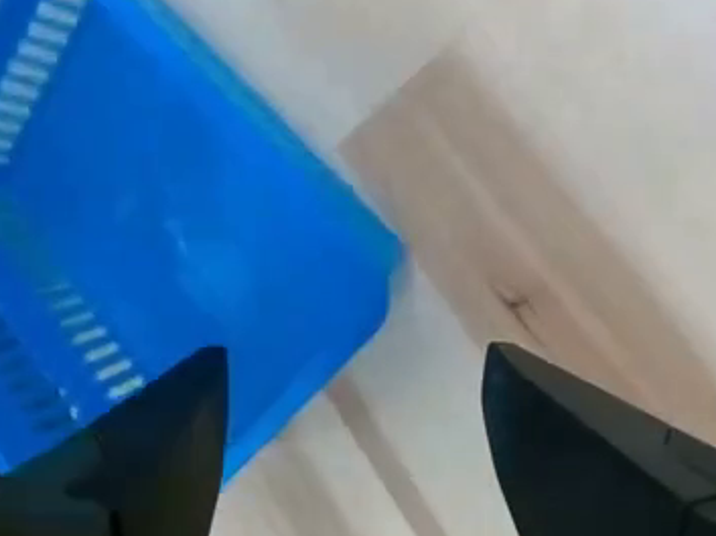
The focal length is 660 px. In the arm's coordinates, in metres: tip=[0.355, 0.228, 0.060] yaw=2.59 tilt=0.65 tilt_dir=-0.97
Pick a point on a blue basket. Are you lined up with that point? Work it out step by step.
Blue basket: at (96, 218)
Spot straight below the gripper: (493, 308)
Error right in the picture ≈ -0.136 m
Error up in the picture ≈ 0.020 m
Picture right, in the arm's axes = (cos(yaw), sin(yaw)) = (cos(2.59), sin(2.59)) = (-0.852, 0.524)
Picture up, in the arm's axes = (-sin(yaw), cos(yaw)) = (-0.524, -0.852)
Move = error right × picture right + error up × picture up = -0.136 × (-0.852, 0.524) + 0.020 × (-0.524, -0.852) = (0.105, -0.088) m
New position = tip + move = (0.355, 0.228) + (0.105, -0.088) = (0.460, 0.140) m
Length of the move = √(0.105² + (-0.088)²) = 0.137 m
Lined up (within 0.02 m)? 0.137 ≥ 0.02, so no
